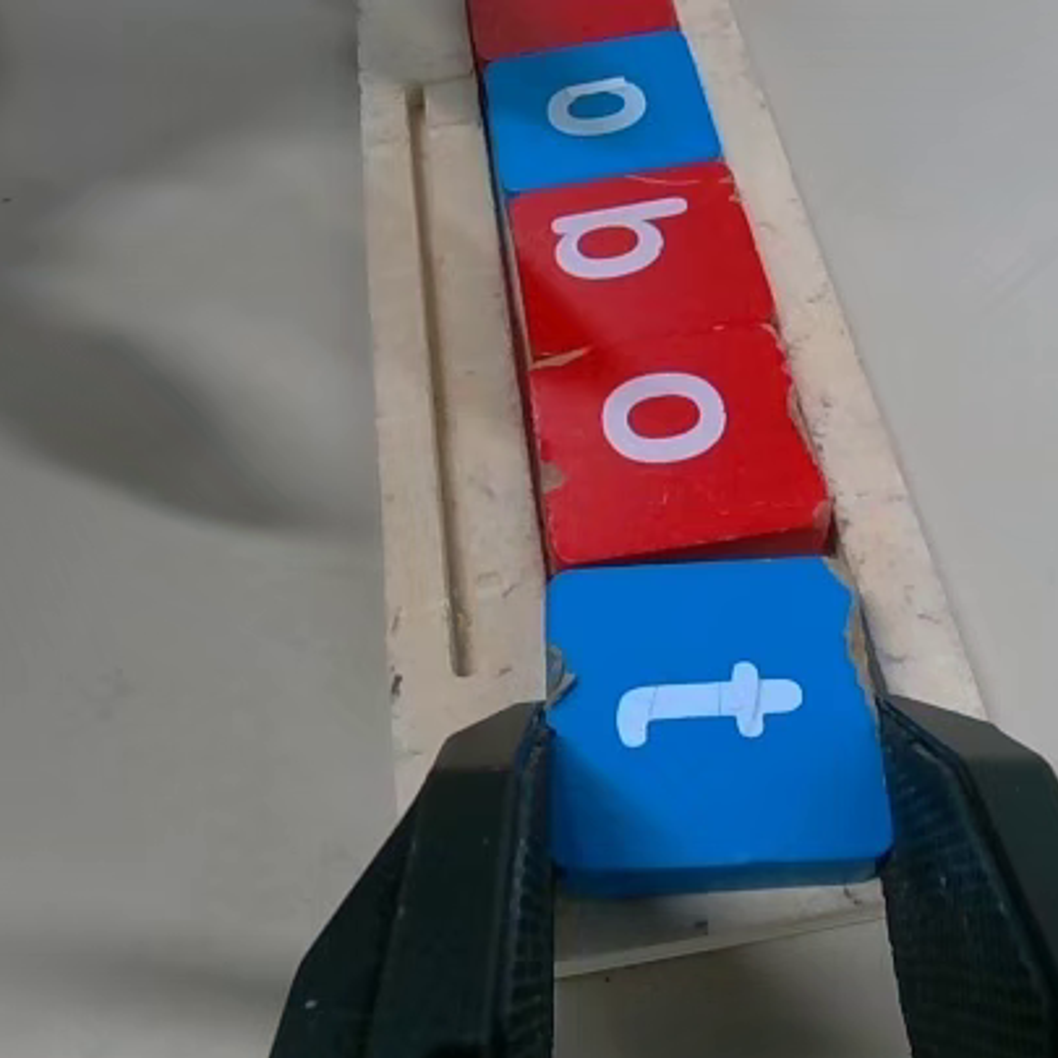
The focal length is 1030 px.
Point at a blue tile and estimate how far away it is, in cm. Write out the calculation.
Pixel: (714, 724)
Endpoints: (707, 562), (724, 885)
Size in the image = √((724 − 707)² + (885 − 562)²) = 323 px
True size ≈ 3.1 cm
Depth = focal length × true size / size in the image = 1030 × 3.1 / 323 = 9.9 cm
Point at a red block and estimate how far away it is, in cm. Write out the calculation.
Pixel: (672, 455)
Endpoints: (542, 466), (802, 436)
Size in the image = √((802 − 542)² + (466 − 436)²) = 262 px
True size ≈ 2.9 cm
Depth = focal length × true size / size in the image = 1030 × 2.9 / 262 = 11.4 cm
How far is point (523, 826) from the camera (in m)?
0.07
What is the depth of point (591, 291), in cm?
12.7
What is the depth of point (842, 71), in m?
0.16
